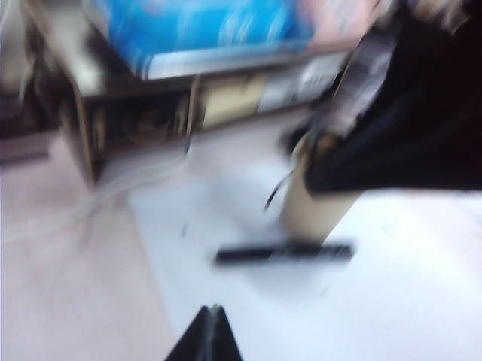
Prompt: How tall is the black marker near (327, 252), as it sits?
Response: Its top is 1.8 cm up.

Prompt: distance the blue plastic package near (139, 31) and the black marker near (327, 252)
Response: 26.3 cm or so.

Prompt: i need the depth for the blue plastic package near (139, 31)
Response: Around 28.5 cm.

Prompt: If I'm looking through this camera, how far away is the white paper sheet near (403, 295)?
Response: It's 33.8 cm away.

